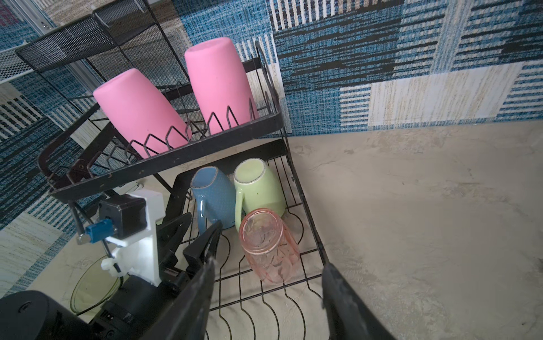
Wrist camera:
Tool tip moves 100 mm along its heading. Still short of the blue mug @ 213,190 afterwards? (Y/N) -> Y
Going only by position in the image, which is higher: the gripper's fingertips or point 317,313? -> The gripper's fingertips are higher in the image.
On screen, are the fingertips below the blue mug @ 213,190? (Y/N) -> Y.
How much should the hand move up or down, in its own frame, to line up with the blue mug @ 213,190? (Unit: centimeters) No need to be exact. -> The TCP, moving up or down in the end effector's frame to center on the blue mug @ 213,190, needs to go 10 cm down.
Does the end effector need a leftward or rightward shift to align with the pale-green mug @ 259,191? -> For the pale-green mug @ 259,191, it's left.
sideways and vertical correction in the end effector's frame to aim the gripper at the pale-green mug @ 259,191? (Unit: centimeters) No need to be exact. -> The sideways and vertical offset from the gripper's axis to the pale-green mug @ 259,191 is 2 cm left and 9 cm down.
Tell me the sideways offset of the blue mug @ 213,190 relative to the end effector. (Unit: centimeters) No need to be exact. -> 10 cm left to line up with the blue mug @ 213,190.
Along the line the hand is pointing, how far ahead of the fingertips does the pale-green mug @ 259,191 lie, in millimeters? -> That'd be 206 mm.
